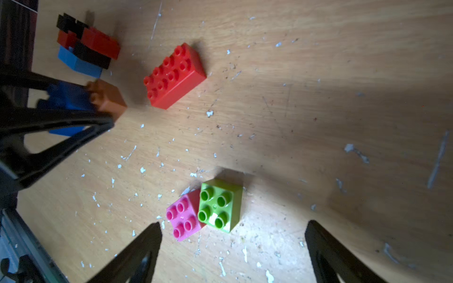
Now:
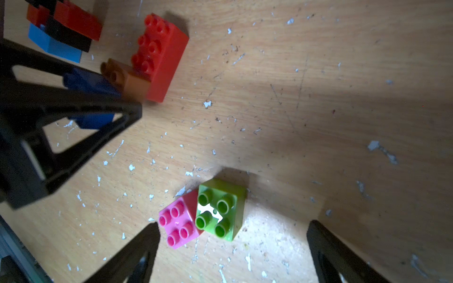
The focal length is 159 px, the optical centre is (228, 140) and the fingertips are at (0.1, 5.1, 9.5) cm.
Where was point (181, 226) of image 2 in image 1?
[186, 219]
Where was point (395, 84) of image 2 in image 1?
[364, 96]
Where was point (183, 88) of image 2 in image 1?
[189, 100]
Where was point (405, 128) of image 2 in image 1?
[374, 133]
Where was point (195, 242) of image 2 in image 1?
[197, 236]
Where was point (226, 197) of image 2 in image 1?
[225, 194]
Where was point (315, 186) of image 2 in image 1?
[301, 184]
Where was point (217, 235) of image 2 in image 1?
[216, 227]
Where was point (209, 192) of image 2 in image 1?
[210, 189]
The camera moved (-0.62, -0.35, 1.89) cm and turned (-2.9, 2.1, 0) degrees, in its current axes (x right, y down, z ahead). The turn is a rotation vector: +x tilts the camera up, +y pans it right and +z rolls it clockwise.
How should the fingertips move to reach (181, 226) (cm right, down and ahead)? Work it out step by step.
In image 1: (186, 219)
Lens distortion: small
With the camera's turn undone = (186, 219) rotated by (2.9, -2.1, 0) degrees = (181, 210)
Shift in y = 210 - 226 = -16 px
Pixels from centre = 210 - 140 = 70 px
Depth = (focal length * move down - pixels from centre * move ahead) / shift = (159 * (-0.35) - 70 * 1.89) / (-16) = (-55.65 - 132.3) / (-16) = -187.95 / (-16) = 11.7 cm
Right of the camera: about -3.5 cm
Down from the camera: about 5.9 cm
Offset = (right, down, depth) - fingertips = (-3.5, 5.9, 11.7) - (0.1, 5.1, 9.5) = (-3.6, 0.8, 2.2) cm
Would closing now pinch that exact spot? no
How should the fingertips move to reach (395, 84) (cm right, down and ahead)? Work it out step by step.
In image 1: (364, 96)
Lens distortion: small
With the camera's turn undone = (364, 96) rotated by (2.9, -2.1, 0) degrees = (356, 89)
Shift in x = 356 - 395 = -39 px
Pixels from centre = 356 - 228 = 128 px
Depth = (focal length * move right - pixels from centre * move ahead) / shift = (159 * (-0.62) - 128 * 1.89) / (-39) = (-98.58 - 241.92) / (-39) = -340.5 / (-39) = 8.7 cm
Right of the camera: about 9.2 cm
Down from the camera: about -2.9 cm
Offset = (right, down, depth) - fingertips = (9.2, -2.9, 8.7) - (0.1, 5.1, 9.5) = (9.1, -8.0, -0.8) cm
Would closing now pinch that exact spot? no
